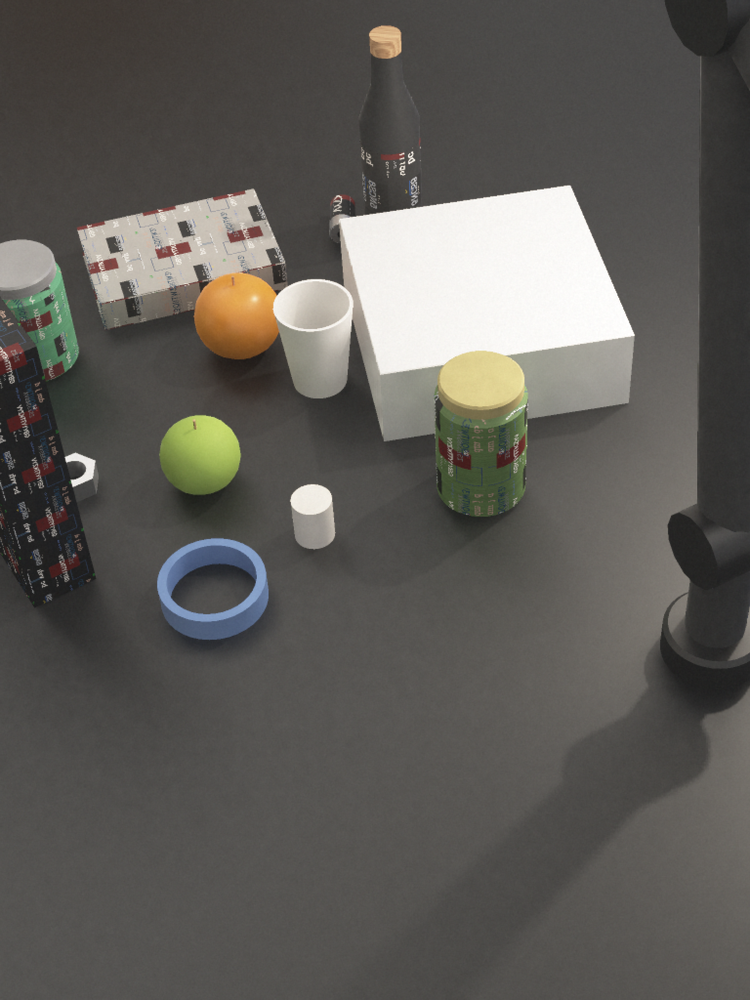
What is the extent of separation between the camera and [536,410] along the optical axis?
1.566 m

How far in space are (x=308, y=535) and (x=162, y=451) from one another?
0.501ft

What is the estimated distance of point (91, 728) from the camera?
1356 mm

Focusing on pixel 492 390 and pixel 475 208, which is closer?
pixel 492 390

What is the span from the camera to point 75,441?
5.185ft

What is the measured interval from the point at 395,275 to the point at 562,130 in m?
0.401

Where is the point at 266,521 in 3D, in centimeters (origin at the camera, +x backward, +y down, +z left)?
(-150.0, 1.9, 9.6)

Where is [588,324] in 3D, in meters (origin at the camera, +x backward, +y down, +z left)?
(-1.531, -0.158, -0.193)

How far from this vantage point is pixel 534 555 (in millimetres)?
1459

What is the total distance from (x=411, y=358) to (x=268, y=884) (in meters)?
0.497

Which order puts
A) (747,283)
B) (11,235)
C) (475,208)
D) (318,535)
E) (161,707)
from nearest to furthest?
(747,283) → (161,707) → (318,535) → (475,208) → (11,235)

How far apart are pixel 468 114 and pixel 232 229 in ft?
1.135

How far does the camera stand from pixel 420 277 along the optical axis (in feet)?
5.208

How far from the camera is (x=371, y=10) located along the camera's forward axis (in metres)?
2.073

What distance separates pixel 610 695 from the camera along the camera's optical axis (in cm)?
135.4

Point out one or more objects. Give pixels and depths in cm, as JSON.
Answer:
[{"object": "jar", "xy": [39, 303], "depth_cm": 156.8}, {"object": "cylinder", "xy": [312, 517], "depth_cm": 144.5}]

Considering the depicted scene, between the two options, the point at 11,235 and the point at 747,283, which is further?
the point at 11,235

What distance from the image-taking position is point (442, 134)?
188.8cm
